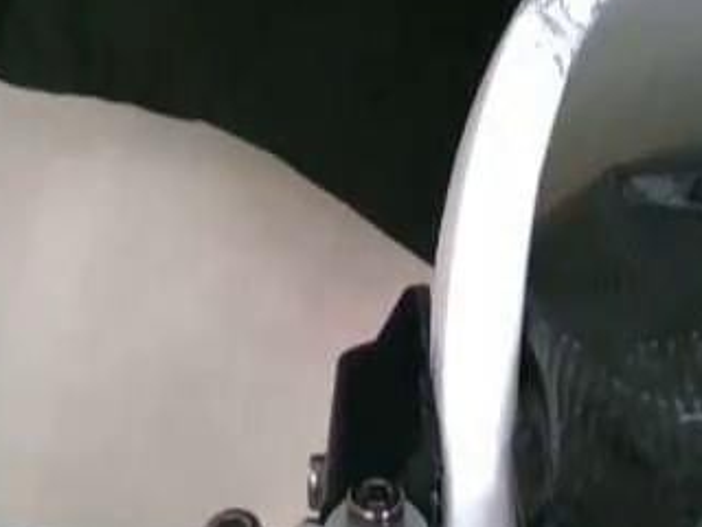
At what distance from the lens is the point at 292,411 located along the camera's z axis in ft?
1.491

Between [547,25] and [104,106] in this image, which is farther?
[104,106]

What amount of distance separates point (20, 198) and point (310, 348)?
16.7 centimetres

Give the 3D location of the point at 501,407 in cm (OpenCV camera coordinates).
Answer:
(2.1, 1.5, 9.7)

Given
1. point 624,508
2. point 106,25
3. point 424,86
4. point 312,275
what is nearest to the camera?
point 624,508

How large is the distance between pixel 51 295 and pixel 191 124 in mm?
105

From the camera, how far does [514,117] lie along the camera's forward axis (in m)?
0.112

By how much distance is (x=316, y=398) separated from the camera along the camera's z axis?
17.85 inches

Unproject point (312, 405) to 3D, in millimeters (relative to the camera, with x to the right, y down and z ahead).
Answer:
(-24, 69, 456)

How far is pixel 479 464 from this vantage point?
0.311ft

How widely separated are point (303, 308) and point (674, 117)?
0.251 meters

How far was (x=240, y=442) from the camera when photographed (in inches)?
18.28

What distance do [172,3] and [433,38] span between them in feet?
0.325

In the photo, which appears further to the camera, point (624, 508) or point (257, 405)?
point (257, 405)

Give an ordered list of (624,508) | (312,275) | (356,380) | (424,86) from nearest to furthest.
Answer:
(624,508), (356,380), (424,86), (312,275)

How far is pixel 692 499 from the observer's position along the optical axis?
0.077m

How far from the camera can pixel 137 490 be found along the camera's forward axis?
0.473 metres

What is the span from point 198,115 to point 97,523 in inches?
11.23

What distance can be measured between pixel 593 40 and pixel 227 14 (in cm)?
16.0

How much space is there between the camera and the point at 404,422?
0.328ft

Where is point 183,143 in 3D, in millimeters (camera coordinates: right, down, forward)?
(-74, -40, 328)

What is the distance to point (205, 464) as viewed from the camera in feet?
1.540

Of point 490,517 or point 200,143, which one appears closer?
point 490,517
